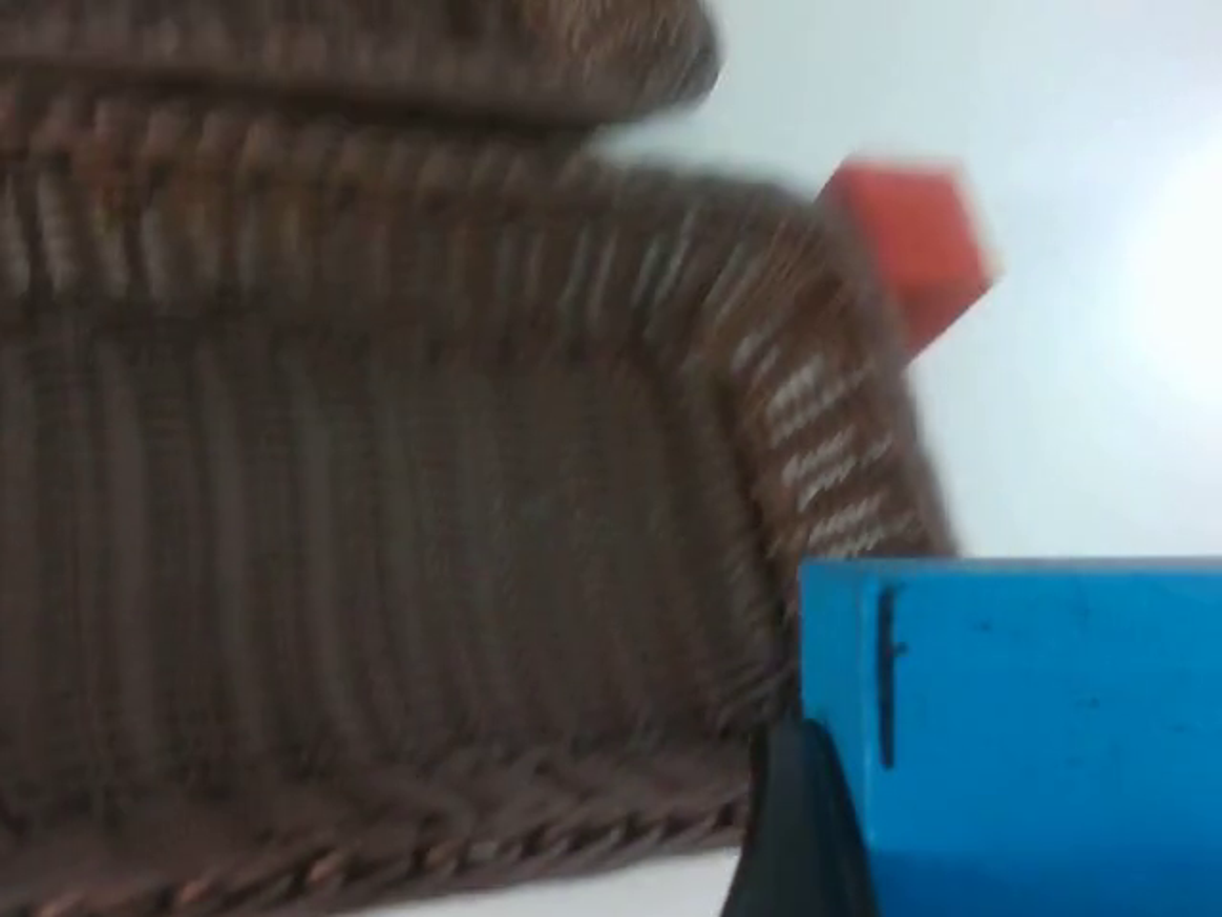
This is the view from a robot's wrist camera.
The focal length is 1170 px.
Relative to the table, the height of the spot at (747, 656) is 1.7 centimeters.
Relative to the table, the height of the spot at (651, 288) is 4.0 centimeters.
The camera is 30.6 centimeters above the table.
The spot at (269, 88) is 7.0 centimeters above the table.
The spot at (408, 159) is 6.5 centimeters above the table.
